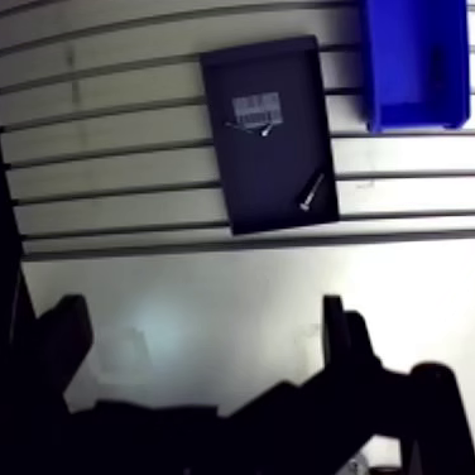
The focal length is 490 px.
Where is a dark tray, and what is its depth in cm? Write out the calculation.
Position in the image: (263, 82)
Opposite edges: (215, 144), (328, 127)
Size in the image = sqrt((328 - 215)**2 + (144 - 127)**2) = 114 px
True size ~ 12.8 cm
Depth = focal length * true size / size in the image = 490 * 12.8 / 114 = 55.0 cm
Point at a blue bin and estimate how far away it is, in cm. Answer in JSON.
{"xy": [416, 28], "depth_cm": 49.0}
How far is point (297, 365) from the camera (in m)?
0.644
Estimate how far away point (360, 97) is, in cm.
52.3
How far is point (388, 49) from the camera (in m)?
0.500
